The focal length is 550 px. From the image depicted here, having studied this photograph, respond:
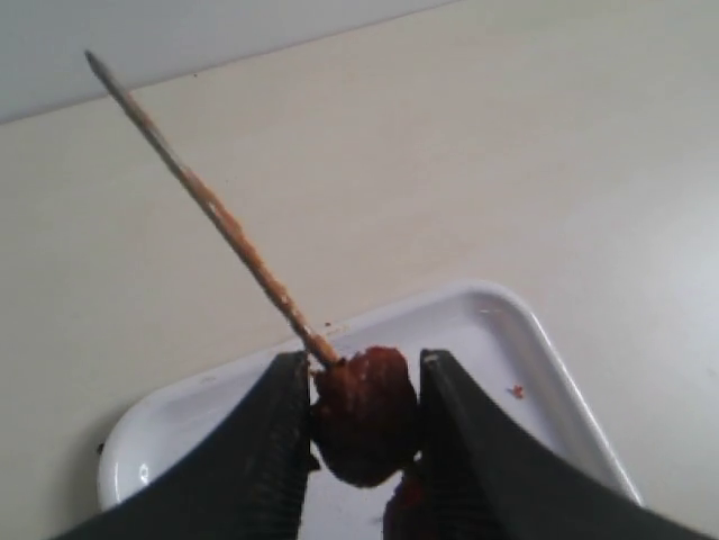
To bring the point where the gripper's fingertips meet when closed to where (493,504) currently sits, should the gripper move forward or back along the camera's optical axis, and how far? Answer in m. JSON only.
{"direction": "back", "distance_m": 0.055}

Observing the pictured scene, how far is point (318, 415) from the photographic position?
0.365 ft

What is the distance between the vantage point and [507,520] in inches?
2.40

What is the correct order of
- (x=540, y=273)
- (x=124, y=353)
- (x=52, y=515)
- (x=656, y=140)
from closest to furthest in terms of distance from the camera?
1. (x=52, y=515)
2. (x=124, y=353)
3. (x=540, y=273)
4. (x=656, y=140)

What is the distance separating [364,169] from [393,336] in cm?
9.8

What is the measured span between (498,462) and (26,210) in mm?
259

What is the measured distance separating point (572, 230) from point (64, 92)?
0.279 metres

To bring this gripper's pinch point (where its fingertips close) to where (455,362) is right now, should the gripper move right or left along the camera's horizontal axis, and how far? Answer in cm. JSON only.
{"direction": "right", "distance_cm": 1.8}

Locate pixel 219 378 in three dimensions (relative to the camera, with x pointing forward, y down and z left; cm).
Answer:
(23.4, 5.6, 5.8)

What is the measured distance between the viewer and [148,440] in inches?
8.68

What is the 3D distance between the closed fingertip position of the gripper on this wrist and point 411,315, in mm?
147

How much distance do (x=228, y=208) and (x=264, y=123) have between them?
5.9 cm

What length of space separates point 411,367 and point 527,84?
8.21 inches

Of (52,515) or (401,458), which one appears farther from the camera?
(52,515)

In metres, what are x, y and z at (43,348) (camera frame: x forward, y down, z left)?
(0.235, 0.043, 0.132)

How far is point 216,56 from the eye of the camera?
12.46 inches

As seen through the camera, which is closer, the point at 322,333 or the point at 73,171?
the point at 322,333

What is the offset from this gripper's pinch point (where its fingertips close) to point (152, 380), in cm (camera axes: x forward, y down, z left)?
(11.6, 2.6, 8.9)

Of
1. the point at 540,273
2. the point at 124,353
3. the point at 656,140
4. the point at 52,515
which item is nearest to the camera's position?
the point at 52,515

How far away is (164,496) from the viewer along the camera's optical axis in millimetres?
67

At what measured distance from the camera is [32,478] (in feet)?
0.695

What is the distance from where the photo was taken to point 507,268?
292mm

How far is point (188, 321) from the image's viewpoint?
0.820ft

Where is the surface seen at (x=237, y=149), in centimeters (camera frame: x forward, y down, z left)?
(29.8, -5.2, 6.5)

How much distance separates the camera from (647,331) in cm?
28.9

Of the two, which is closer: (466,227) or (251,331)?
(251,331)
